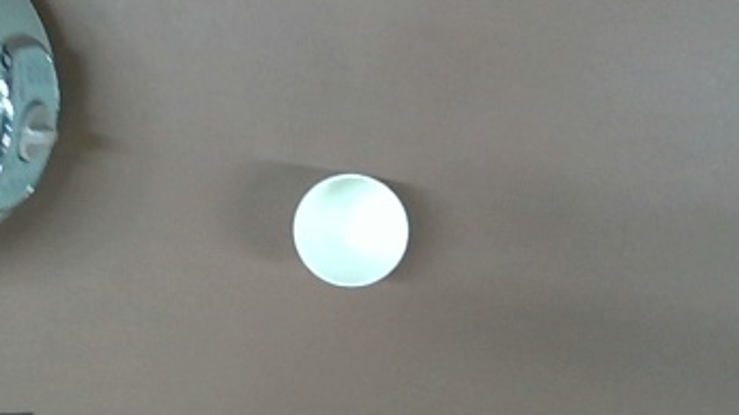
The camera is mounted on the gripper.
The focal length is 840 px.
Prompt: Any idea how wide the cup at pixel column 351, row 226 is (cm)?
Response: I'd say 7.7 centimeters.

